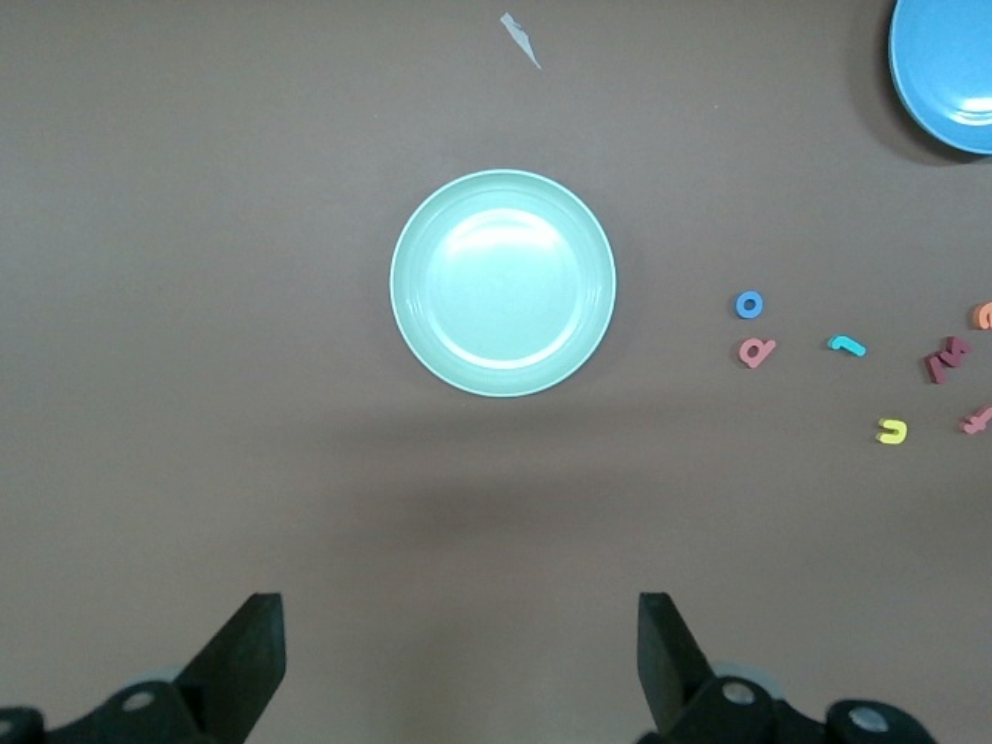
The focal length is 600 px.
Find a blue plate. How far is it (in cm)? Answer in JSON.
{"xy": [504, 275], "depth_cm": 54.5}
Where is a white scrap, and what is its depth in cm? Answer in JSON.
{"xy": [512, 24], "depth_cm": 51.9}
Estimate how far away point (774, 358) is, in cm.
56.6
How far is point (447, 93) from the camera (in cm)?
52.7
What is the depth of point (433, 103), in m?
0.528
